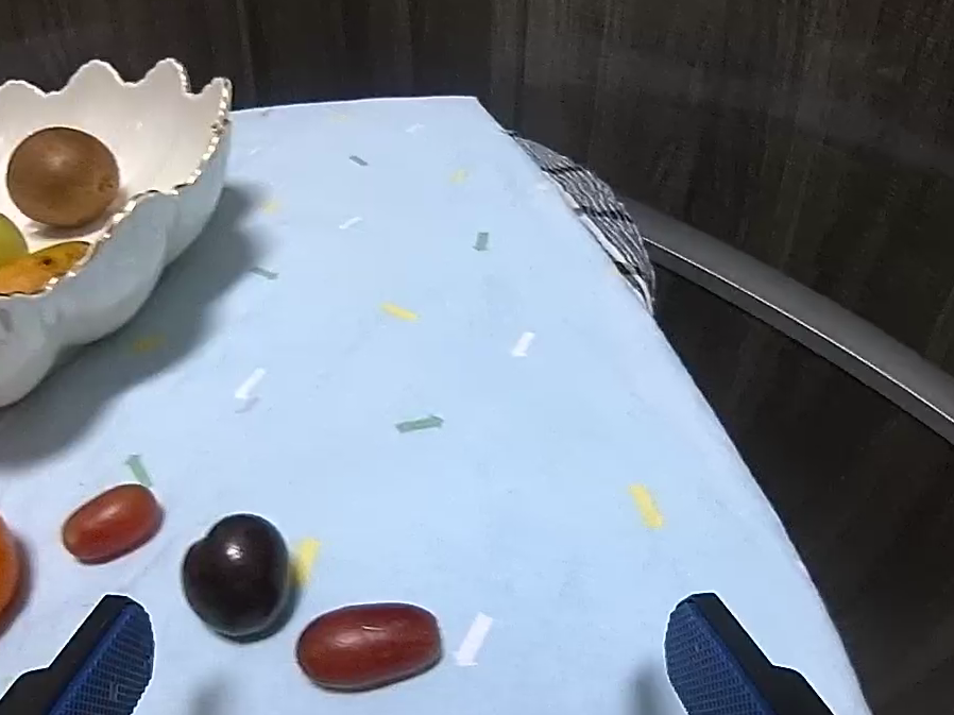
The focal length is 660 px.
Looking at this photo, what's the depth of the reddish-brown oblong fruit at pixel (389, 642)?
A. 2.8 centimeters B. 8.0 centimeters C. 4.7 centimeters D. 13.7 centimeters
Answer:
D. 13.7 centimeters
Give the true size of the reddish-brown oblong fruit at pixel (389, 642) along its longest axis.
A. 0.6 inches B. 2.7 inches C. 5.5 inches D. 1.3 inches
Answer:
D. 1.3 inches
